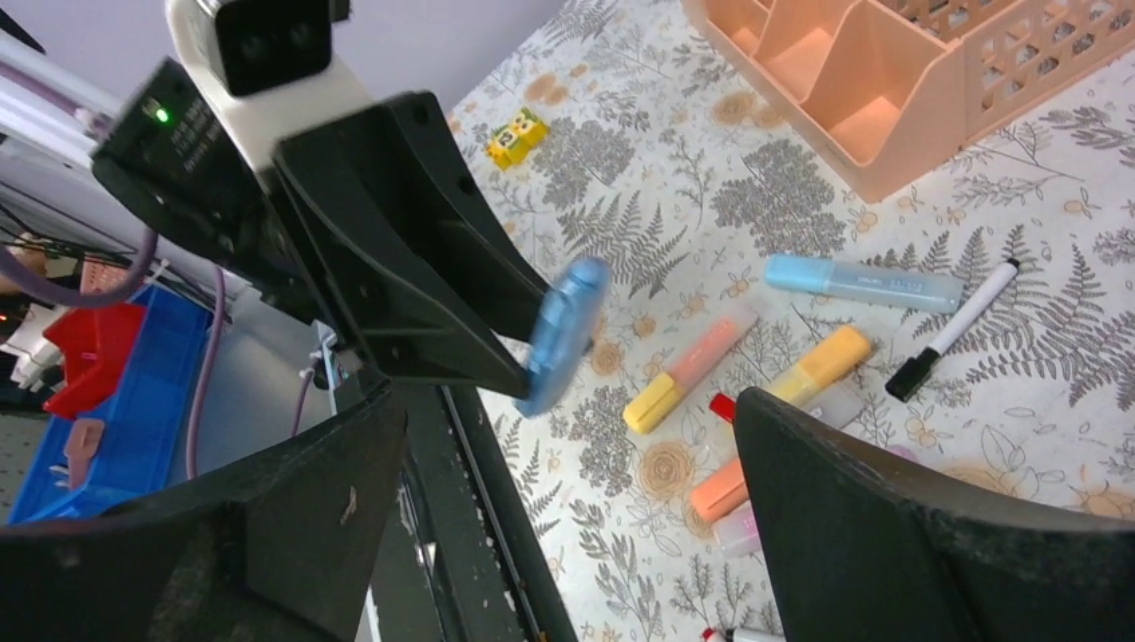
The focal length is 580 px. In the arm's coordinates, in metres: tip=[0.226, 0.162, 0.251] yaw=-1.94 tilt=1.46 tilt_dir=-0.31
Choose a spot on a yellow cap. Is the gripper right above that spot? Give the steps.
Yellow cap: at (648, 408)
Where the gripper would land: (799, 560)
Offset right in the image ≈ -0.077 m
Offset up in the image ≈ 0.105 m
Image right, in the arm's axes = (cos(yaw), sin(yaw)) = (cos(-1.94), sin(-1.94)) = (-0.361, -0.933)
Image up, in the arm's axes = (-sin(yaw), cos(yaw)) = (0.933, -0.361)
Move = offset right · image right + offset up · image up = -0.077 · (-0.361, -0.933) + 0.105 · (0.933, -0.361) = (0.126, 0.034) m
Target = tip + move = (0.226, 0.162) + (0.126, 0.034) = (0.352, 0.196) m
Distance to move = √(0.126² + 0.034²) = 0.131 m
Lined up (within 0.02 m)? 0.131 ≥ 0.02, so no
